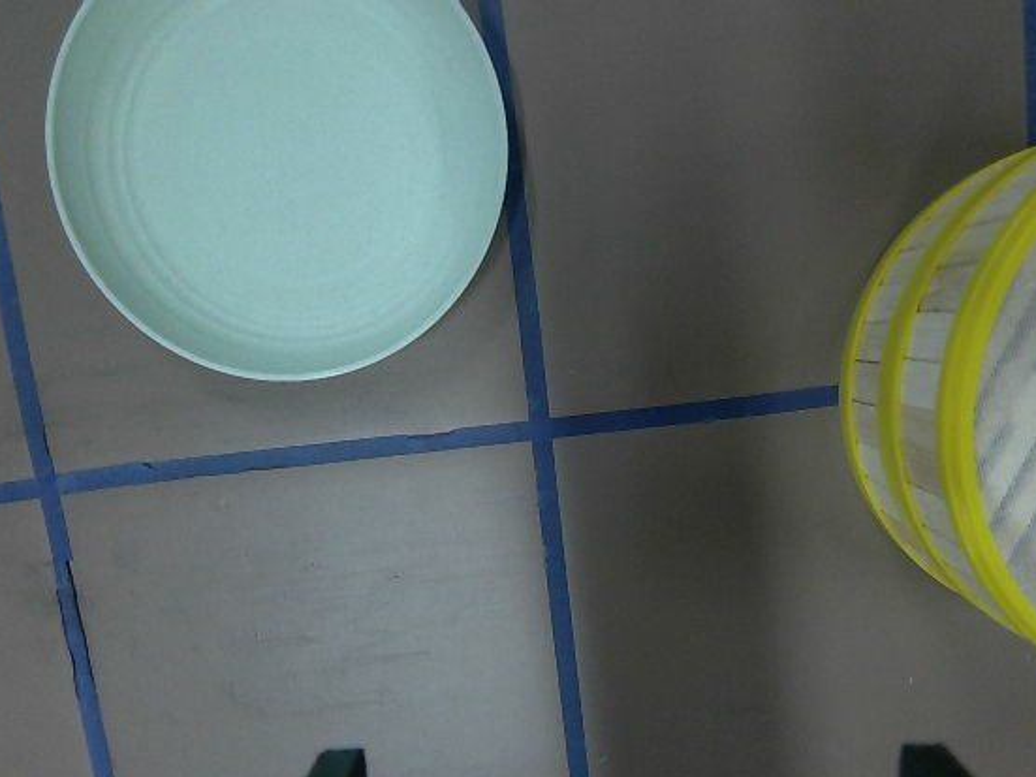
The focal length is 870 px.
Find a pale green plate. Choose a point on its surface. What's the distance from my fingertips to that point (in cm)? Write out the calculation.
Where the fingertips would meet: at (626, 766), depth ~ 16.0 cm
Pale green plate: at (273, 181), depth ~ 40.0 cm
Ahead = object depth - fingertip depth = 40.0 - 16.0 = 24.0 cm
Right of the fingertips ~ -14.5 cm
Down from the fingertips ~ -18.2 cm
Total distance = sqrt(ahead**2 + right**2 + down**2) = sqrt(24.0**2 + (-14.5)**2 + (-18.2)**2) = 33.4 cm
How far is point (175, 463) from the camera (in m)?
0.42
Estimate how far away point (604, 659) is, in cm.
43.6
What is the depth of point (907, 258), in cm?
37.6
